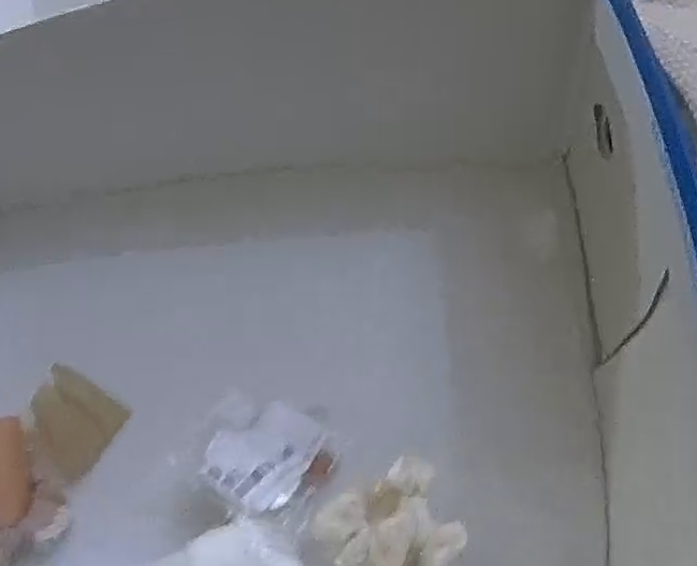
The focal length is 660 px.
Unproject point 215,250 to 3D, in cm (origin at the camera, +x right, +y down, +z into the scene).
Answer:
(-6.3, -1.6, 31.4)

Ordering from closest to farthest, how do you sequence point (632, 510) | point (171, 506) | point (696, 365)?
point (696, 365)
point (632, 510)
point (171, 506)

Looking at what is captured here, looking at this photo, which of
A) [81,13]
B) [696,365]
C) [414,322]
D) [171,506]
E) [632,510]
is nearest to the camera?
[696,365]

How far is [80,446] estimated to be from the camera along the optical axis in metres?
0.267

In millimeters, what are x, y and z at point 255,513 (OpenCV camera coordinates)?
(-33, 85, 232)

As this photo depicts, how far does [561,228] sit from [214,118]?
6.47 inches

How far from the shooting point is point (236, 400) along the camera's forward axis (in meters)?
0.278

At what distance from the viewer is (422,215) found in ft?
1.008

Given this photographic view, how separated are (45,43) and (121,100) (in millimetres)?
46

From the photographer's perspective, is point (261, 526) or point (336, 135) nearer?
point (261, 526)

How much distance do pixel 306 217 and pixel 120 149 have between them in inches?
3.83

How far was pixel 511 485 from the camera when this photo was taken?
24.8 cm

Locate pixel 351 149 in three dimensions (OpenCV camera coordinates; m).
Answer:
(0.003, -0.064, 0.316)

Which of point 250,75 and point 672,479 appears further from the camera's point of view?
point 250,75

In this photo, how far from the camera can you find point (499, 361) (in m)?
0.271

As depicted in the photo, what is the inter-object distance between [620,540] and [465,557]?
62 millimetres

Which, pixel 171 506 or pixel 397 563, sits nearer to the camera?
pixel 397 563

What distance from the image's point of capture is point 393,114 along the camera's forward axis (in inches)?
11.54

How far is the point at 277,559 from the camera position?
0.223m

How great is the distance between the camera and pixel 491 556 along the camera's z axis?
0.235 metres

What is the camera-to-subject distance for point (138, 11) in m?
0.235

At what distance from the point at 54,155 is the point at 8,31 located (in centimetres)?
8.7

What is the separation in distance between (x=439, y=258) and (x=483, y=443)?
8.4cm
